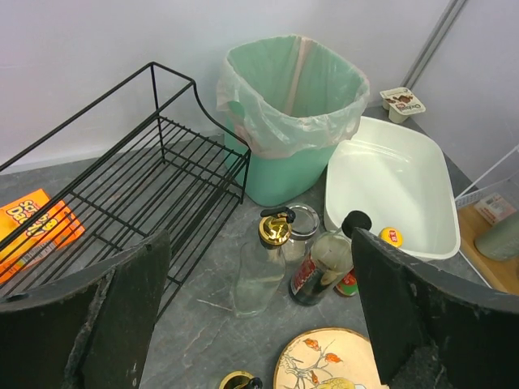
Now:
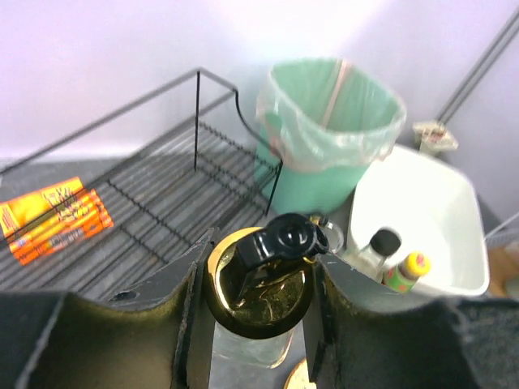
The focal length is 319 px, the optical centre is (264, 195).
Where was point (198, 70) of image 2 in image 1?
[151, 64]
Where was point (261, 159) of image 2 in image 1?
[229, 147]
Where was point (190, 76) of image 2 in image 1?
[143, 70]
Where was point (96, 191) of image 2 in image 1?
[63, 200]
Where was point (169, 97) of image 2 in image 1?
[127, 92]
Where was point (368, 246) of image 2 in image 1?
[340, 230]
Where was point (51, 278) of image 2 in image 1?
hidden
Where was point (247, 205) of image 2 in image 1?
[222, 194]
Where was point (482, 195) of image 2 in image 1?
[450, 157]
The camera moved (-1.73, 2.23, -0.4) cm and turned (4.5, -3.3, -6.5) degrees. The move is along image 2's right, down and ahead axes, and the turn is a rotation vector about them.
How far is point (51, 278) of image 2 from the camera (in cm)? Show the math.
Same point in image 1: hidden, so can't triangulate
Depth ≈ 50.7 cm
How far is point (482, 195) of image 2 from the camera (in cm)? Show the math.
Same point in image 1: (450, 157)
Lens distortion: small
With the camera's turn undone = (450, 157) rotated by (-4.5, 3.3, 6.5) degrees = (477, 204)
Shift in y = 204 − 195 = 9 px, too small to triangulate
Depth ≈ 86.8 cm
